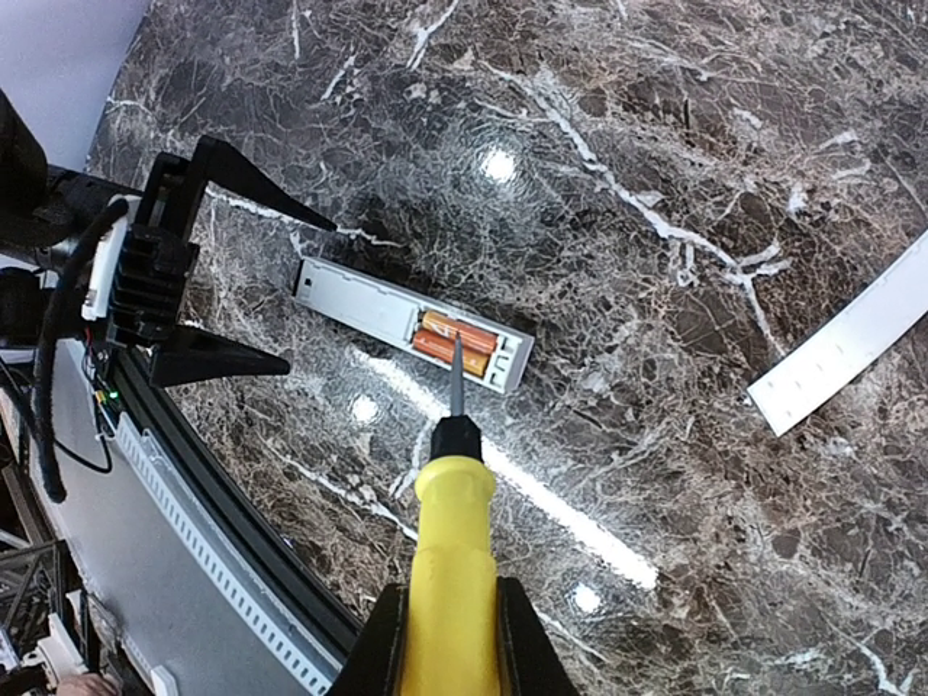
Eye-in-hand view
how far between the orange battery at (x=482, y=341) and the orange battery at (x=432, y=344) 28 millimetres
